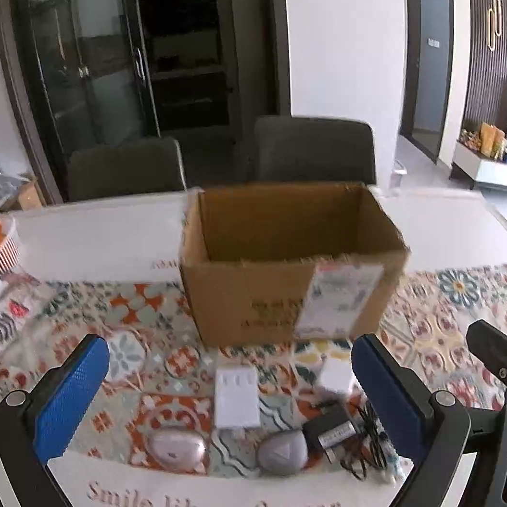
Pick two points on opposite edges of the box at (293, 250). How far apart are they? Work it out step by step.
Real size ~ 20.1 cm
Edges: (289, 183), (300, 340)
Size in pixels = sqrt((300 - 289)**2 + (340 - 183)**2) = 157 px
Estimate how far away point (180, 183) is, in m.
0.735
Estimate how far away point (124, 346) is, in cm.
38.9
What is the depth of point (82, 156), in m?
0.751
